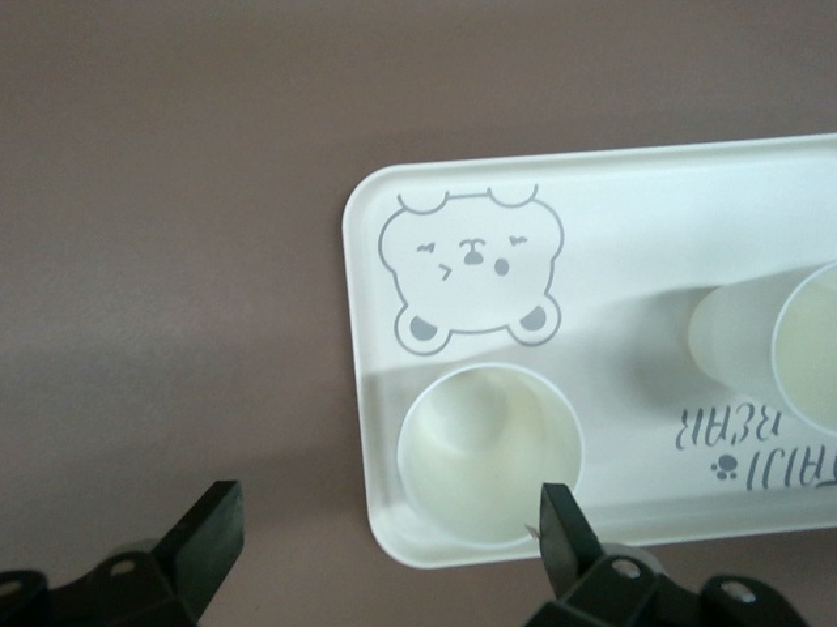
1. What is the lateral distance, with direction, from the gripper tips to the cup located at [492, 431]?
49 mm to the right.
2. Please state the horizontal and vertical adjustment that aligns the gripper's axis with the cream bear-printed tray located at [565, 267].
90 mm to the right, 81 mm up.
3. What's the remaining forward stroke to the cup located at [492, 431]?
122 mm.
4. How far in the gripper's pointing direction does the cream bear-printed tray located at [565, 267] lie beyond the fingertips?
128 mm.
